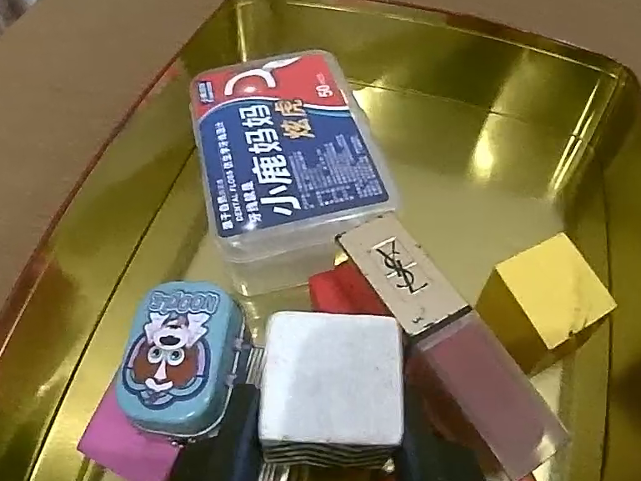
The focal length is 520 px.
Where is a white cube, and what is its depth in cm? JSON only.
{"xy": [330, 403], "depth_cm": 10.3}
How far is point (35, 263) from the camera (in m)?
0.123
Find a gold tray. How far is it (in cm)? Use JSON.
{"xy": [511, 137], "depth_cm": 21.1}
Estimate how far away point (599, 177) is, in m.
0.195
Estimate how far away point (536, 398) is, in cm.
11.2
